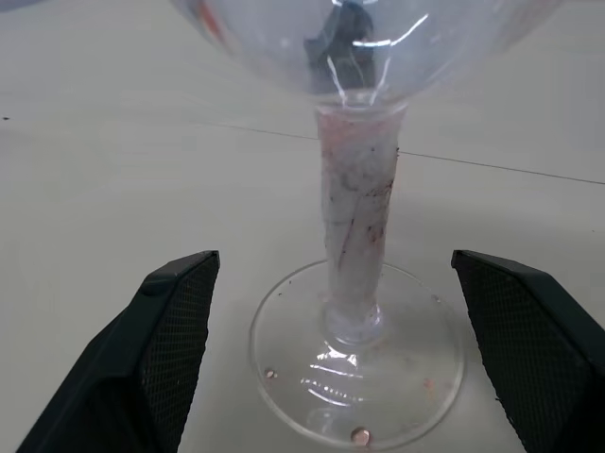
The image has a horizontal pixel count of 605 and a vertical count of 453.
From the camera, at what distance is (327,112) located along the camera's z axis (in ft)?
0.254

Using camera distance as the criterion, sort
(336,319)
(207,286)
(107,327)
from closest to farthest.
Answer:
1. (107,327)
2. (207,286)
3. (336,319)

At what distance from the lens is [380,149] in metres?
0.079

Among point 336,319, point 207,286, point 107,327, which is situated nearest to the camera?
point 107,327

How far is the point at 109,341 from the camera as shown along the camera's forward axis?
61 mm

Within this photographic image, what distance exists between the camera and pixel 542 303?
6.8 centimetres

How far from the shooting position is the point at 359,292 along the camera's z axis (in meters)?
0.114

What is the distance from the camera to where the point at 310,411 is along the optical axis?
4.74 inches

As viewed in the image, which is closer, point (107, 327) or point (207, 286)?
point (107, 327)

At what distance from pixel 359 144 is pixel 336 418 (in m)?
0.089

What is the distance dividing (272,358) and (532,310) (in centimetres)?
9.0

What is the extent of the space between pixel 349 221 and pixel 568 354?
5.0cm

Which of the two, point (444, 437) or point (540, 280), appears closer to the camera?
point (540, 280)

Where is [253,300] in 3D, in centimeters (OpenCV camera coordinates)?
(-1.8, 3.0, 15.3)

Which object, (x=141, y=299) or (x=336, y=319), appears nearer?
(x=141, y=299)

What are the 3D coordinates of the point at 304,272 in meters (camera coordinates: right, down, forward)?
(0.003, 0.019, 0.162)

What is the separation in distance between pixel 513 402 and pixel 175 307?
0.070 metres

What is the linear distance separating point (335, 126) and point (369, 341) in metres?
0.089

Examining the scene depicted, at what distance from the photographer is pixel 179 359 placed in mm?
72

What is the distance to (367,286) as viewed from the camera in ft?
0.367

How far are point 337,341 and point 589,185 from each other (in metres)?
0.176

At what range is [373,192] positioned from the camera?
8.6 cm

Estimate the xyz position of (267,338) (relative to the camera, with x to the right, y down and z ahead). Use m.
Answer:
(-0.012, 0.042, 0.141)
